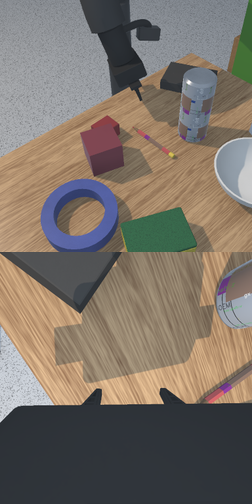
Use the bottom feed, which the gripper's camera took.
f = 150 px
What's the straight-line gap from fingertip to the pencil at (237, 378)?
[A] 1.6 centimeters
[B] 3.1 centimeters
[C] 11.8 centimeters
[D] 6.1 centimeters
[C] 11.8 centimeters
